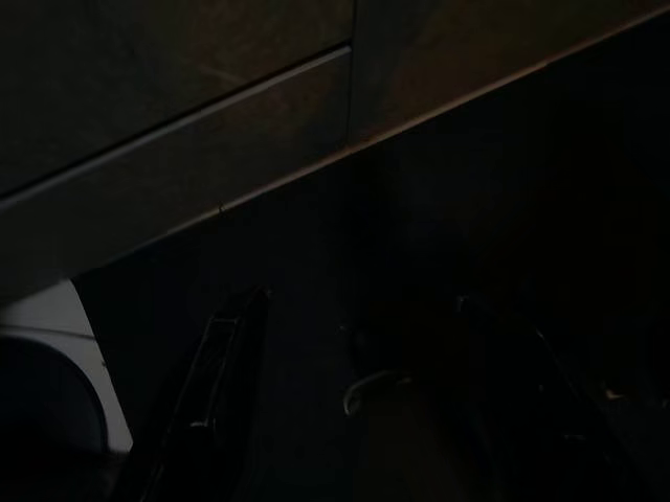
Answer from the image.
Estimate the distance between the camera and the spot at pixel [157, 136]. Measure in cm.
Answer: about 34 centimeters
what is distance of the spot at pixel [94, 418] to the camera
Measure in cm.
Answer: about 64 centimeters
please estimate depth for the spot at pixel [163, 172]
Measure in cm.
Answer: about 41 centimeters
Compute the norm of the vector from the spot at pixel [94, 418] to the spot at pixel [73, 328]. Measure in cm.
Answer: about 14 centimeters
Work out how much farther the spot at pixel [146, 252] lies from the camera than the spot at pixel [130, 140] does. Measure in cm.
Answer: about 34 centimeters
Which is closest to the camera between the spot at pixel [73, 328] and the spot at pixel [54, 124]?
Answer: the spot at pixel [54, 124]
